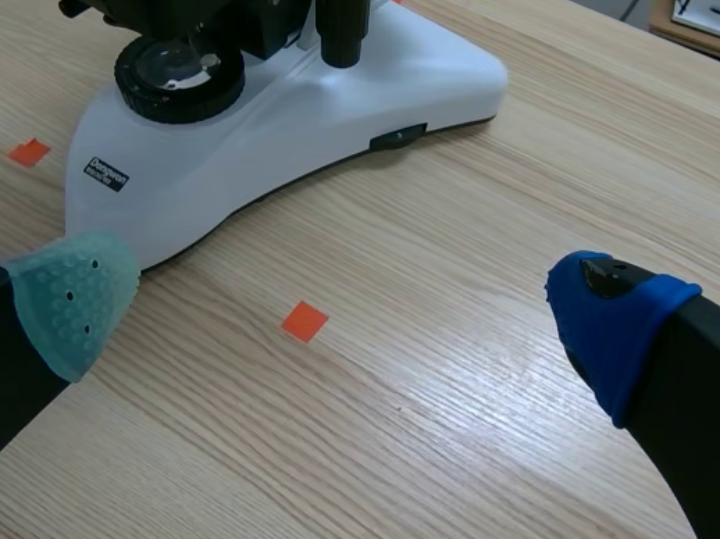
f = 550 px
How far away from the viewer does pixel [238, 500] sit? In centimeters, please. 25.8cm
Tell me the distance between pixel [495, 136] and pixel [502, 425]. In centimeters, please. 20.8cm
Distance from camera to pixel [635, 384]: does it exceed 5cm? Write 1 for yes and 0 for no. 1
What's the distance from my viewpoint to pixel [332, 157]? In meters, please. 0.343m
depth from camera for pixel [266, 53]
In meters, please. 0.302m
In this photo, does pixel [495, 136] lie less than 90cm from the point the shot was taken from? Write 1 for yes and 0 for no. 1
